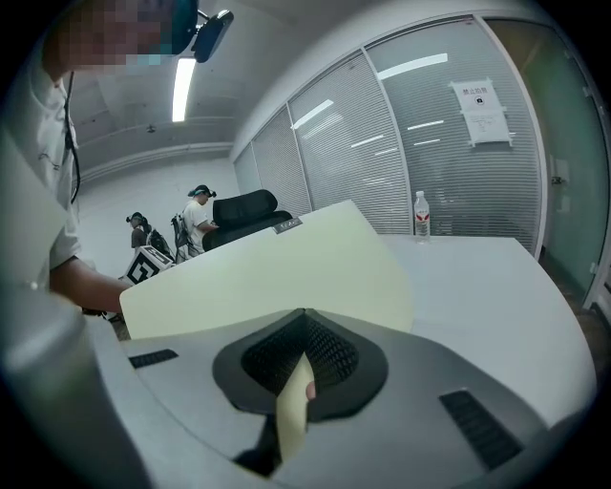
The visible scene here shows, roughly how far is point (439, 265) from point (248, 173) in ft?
9.630

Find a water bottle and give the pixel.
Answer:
(420, 215)

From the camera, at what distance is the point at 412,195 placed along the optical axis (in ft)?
3.050

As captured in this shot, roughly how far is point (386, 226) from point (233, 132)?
3.340 meters

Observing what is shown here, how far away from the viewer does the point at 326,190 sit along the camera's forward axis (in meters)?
1.481

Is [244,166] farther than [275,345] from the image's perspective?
Yes

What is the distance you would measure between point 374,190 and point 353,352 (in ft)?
4.276

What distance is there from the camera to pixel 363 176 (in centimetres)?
115.3

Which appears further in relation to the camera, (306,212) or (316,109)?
(306,212)

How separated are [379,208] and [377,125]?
2.264 ft

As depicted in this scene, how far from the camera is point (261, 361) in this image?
0.207 ft

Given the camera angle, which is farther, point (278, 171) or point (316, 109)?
point (278, 171)

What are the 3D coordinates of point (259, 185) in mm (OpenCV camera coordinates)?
(-820, -977, 2334)

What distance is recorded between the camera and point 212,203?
267.0 centimetres

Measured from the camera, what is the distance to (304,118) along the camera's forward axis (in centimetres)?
132.1

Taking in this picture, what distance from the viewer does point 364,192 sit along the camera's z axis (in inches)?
47.34

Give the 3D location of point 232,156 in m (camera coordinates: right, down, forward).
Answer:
(-1.648, -1.914, 2.726)

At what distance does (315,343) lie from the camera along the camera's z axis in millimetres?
89

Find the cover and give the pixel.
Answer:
(278, 278)
